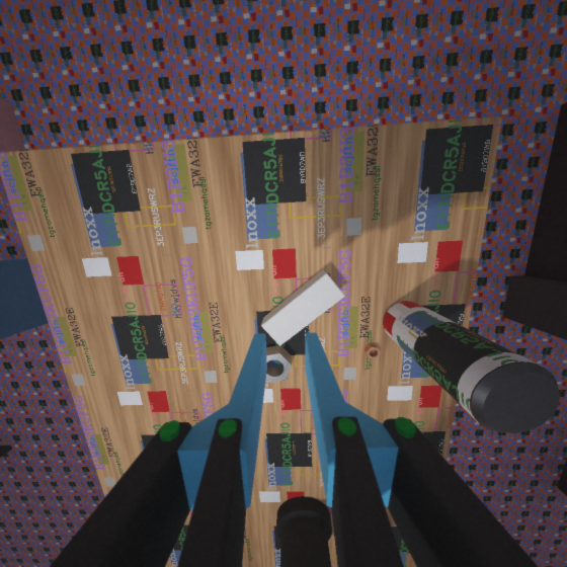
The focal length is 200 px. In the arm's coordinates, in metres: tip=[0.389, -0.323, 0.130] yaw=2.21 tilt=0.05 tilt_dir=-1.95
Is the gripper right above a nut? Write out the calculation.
Nut: at (277, 371)
Where the gripper would land: (287, 287)
Offset right in the image: about -0.016 m
Offset up in the image: about -0.112 m
Image right, in the arm's axes = (cos(yaw), sin(yaw)) = (cos(2.21), sin(2.21)) = (-0.597, 0.803)
Image up, in the arm's axes = (-sin(yaw), cos(yaw)) = (-0.803, -0.597)
Move = offset right * image right + offset up * image up = -0.016 * (-0.597, 0.803) + (-0.112) * (-0.803, -0.597) = (0.099, 0.054) m
Goal = tip + move = (0.389, -0.323) + (0.099, 0.054) = (0.488, -0.269) m
Distance to move = sqrt(0.099^2 + 0.054^2) = 0.113 m
Lined up (within 0.02 m)? 0.113 >= 0.02, so no
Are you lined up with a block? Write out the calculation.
Block: at (302, 308)
Where the gripper would land: (287, 287)
Offset right in the image: about 0.015 m
Offset up in the image: about -0.018 m
Image right, in the arm's axes = (cos(yaw), sin(yaw)) = (cos(2.21), sin(2.21)) = (-0.597, 0.803)
Image up, in the arm's axes = (-sin(yaw), cos(yaw)) = (-0.803, -0.597)
Move = offset right * image right + offset up * image up = 0.015 * (-0.597, 0.803) + (-0.018) * (-0.803, -0.597) = (0.005, 0.023) m
Goal = tip + move = (0.389, -0.323) + (0.005, 0.023) = (0.394, -0.300) m
Distance to move = sqrt(0.005^2 + 0.023^2) = 0.024 m
Lined up (within 0.02 m)? 0.024 >= 0.02, so no
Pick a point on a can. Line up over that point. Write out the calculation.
Can: at (475, 370)
Where the gripper would land: (287, 287)
Offset right in the image: about 0.124 m
Offset up in the image: about -0.029 m
Image right, in the arm's axes = (cos(yaw), sin(yaw)) = (cos(2.21), sin(2.21)) = (-0.597, 0.803)
Image up, in the arm's axes = (-sin(yaw), cos(yaw)) = (-0.803, -0.597)
Move = offset right * image right + offset up * image up = 0.124 * (-0.597, 0.803) + (-0.029) * (-0.803, -0.597) = (-0.051, 0.117) m
Goal = tip + move = (0.389, -0.323) + (-0.051, 0.117) = (0.338, -0.206) m
Distance to move = sqrt((-0.051)^2 + 0.117^2) = 0.128 m
Lined up to begin with (within 0.02 m)? 0.128 >= 0.02, so no
